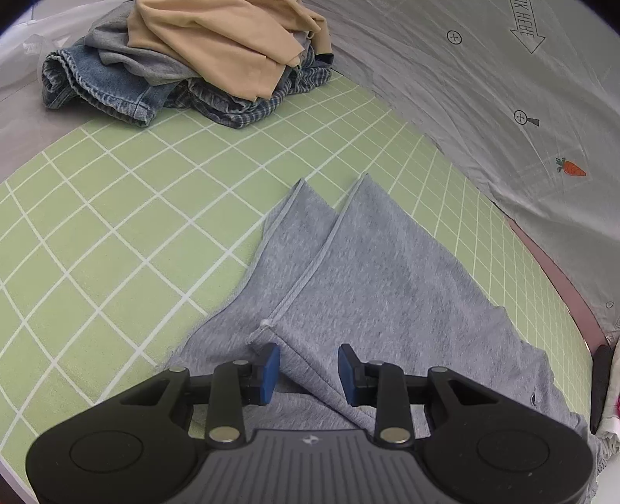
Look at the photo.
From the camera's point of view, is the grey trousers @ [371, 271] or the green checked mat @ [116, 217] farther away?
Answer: The grey trousers.
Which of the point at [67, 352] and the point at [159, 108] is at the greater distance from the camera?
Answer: The point at [159, 108].
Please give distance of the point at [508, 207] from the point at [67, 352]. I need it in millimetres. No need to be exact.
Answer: 710 mm.
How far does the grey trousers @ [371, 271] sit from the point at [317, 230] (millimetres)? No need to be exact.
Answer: 62 mm.
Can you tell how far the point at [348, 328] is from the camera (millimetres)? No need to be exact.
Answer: 222 mm.
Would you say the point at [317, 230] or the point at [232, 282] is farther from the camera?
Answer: The point at [317, 230].
